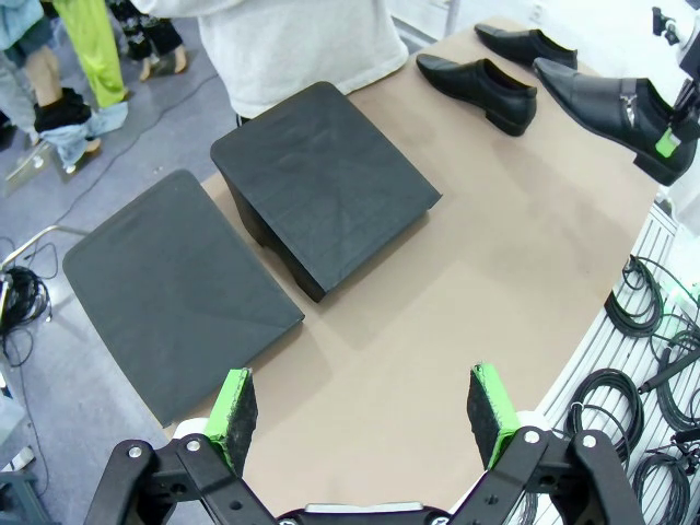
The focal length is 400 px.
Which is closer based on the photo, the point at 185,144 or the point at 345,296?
the point at 345,296

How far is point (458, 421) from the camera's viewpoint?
45.6 centimetres

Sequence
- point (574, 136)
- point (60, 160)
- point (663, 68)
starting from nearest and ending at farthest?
point (574, 136) < point (663, 68) < point (60, 160)

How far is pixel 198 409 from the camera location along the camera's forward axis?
454 millimetres

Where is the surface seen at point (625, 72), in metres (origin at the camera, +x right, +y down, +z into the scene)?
(1.173, -0.828, 1.244)

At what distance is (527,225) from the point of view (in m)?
0.58

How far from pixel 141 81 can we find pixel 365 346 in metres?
2.43

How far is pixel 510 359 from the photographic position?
49.0 cm

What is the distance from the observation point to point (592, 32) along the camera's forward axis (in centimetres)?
123.9

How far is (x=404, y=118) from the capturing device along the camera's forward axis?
677 mm

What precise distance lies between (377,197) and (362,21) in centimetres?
35.9

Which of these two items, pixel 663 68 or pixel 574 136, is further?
pixel 663 68

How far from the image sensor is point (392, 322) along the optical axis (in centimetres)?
51.3

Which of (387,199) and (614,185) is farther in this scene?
(614,185)

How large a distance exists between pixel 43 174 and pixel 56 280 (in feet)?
2.62

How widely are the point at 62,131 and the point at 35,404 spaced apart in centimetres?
132.1

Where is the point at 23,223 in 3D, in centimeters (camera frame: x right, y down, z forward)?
(-178.8, -23.6, 162.3)

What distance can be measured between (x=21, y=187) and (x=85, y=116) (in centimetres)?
67.1

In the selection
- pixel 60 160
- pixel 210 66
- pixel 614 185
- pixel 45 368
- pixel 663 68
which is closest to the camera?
pixel 614 185

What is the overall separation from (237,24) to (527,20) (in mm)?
1559

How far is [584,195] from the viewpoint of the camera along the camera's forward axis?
0.61 meters

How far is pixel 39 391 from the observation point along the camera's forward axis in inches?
49.11

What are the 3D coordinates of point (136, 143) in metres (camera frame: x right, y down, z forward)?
(-1.147, -0.659, 1.836)
